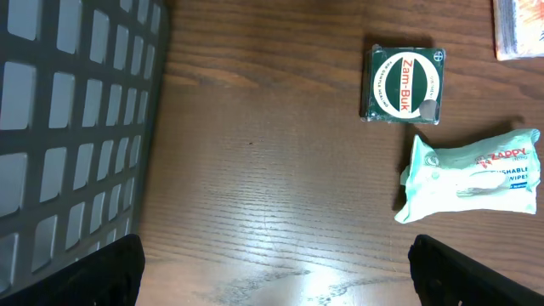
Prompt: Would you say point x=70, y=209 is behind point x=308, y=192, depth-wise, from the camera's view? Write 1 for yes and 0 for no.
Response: 0

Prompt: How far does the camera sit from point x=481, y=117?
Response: 10.0 in

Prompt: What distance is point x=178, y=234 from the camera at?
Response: 11.3 in

